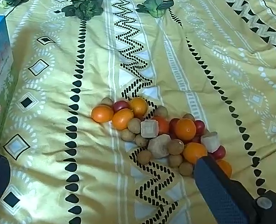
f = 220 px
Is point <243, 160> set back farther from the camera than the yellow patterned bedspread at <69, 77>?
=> Nope.
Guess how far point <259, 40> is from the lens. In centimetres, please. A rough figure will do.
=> 64 centimetres.
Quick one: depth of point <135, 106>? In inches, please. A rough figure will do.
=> 16 inches.
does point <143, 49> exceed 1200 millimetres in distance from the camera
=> Nope.
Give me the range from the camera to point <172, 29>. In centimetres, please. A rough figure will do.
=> 64 centimetres.
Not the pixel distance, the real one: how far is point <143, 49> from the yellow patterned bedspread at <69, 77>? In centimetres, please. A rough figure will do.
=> 22 centimetres.
